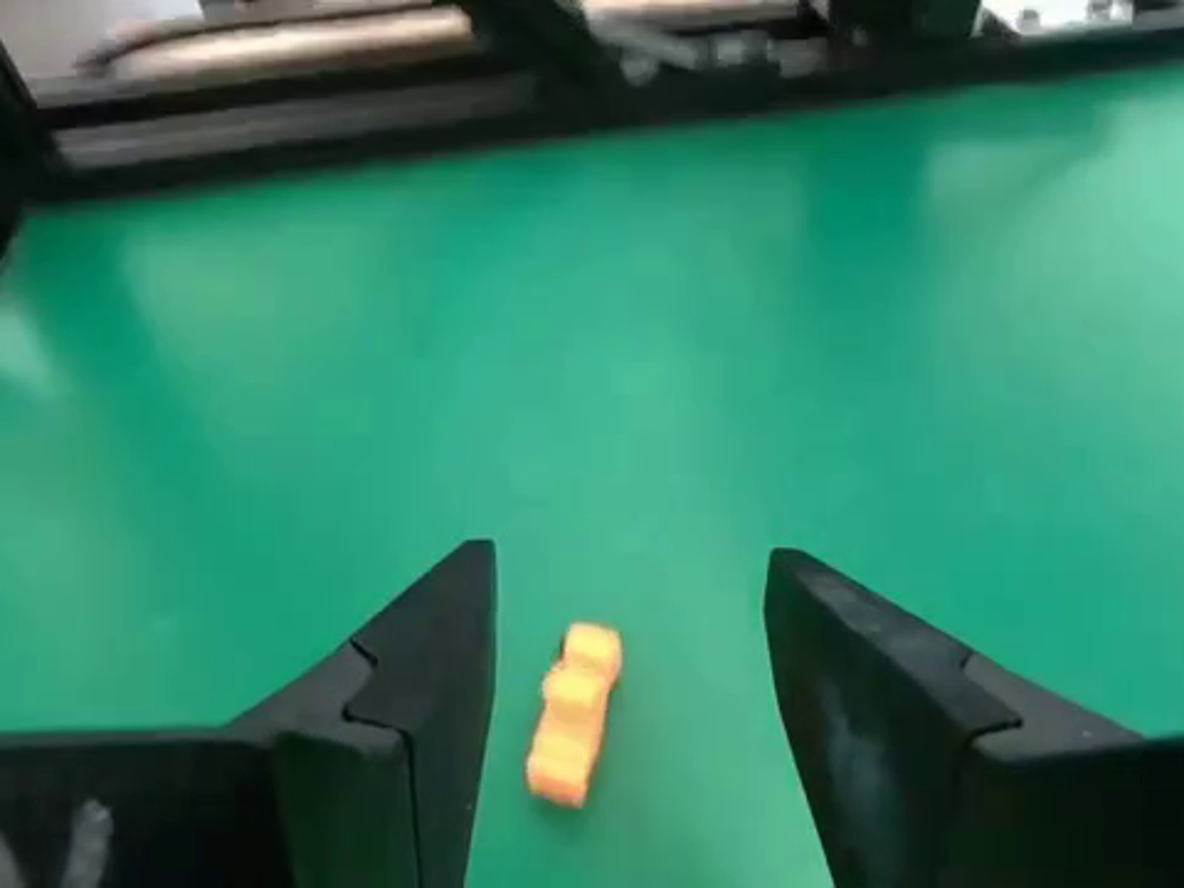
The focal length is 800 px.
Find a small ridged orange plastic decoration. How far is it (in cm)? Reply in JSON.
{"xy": [580, 679], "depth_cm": 16.0}
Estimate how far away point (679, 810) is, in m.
0.155
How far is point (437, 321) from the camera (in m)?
0.247
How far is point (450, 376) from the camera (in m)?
0.232
